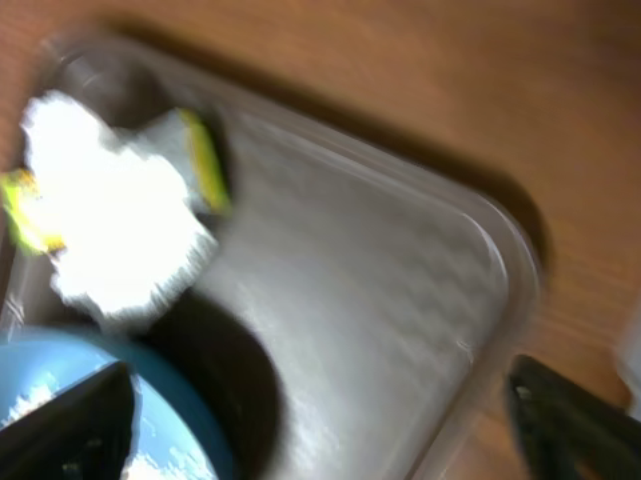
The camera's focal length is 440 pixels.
Q1. Could you work out how far sideways the hand has to go to line up with the light-blue bowl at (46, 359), in cm? Answer in JSON. Use signs: + is right.
A1. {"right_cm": -17.1}

Q2. Tell me how much farther the gripper must advance to line up with the light-blue bowl. Report lengths in cm. Answer in JSON.
A2. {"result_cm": 14.3}

